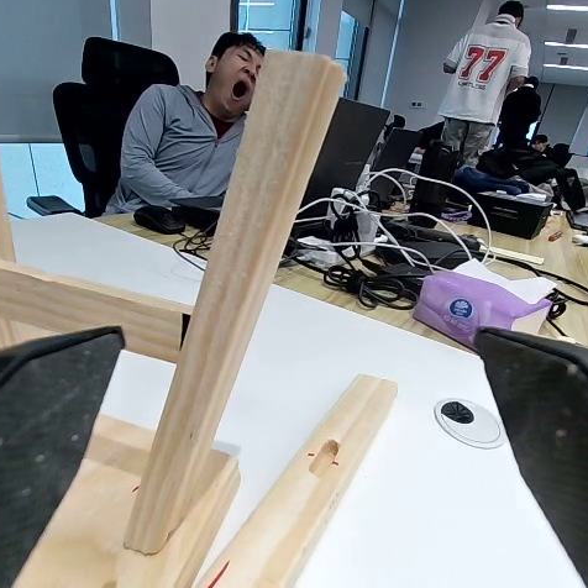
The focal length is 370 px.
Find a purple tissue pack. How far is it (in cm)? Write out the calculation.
Position in the image: (456, 304)
Endpoints: (472, 346), (490, 283)
Apparent size = √((490 − 472)² + (346 − 283)²) = 66 px
Real size ≈ 7.8 cm
Distance = focal length × real size ÷ apparent size = 370 × 7.8 ÷ 66 = 43.7 cm
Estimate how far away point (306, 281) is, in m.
0.57
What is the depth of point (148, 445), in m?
0.23
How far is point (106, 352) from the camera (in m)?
0.09
